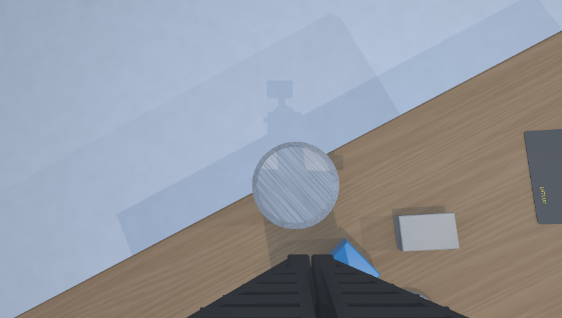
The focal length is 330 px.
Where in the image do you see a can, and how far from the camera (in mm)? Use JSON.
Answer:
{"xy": [295, 185], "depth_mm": 196}

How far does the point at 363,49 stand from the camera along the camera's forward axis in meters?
1.142

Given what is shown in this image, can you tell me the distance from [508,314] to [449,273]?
0.189ft

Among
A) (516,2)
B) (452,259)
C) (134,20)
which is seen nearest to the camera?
(452,259)

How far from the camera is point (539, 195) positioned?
0.301 m

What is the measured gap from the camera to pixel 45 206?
119.8cm

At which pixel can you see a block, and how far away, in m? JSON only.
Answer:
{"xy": [426, 232], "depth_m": 0.288}

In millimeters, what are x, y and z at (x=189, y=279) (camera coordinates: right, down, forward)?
(-91, 119, 329)

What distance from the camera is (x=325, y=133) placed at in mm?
1113

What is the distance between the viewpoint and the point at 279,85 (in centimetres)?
116.0

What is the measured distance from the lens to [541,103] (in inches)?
12.34

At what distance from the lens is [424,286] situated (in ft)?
0.989

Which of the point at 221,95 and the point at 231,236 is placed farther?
the point at 221,95

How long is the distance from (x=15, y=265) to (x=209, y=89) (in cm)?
93.0

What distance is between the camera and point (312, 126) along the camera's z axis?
1122 millimetres

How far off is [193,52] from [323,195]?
3.810ft

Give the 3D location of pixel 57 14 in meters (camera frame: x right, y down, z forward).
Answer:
(-0.889, -0.574, 1.320)

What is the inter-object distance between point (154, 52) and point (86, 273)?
2.711ft

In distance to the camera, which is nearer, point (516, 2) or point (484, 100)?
point (484, 100)
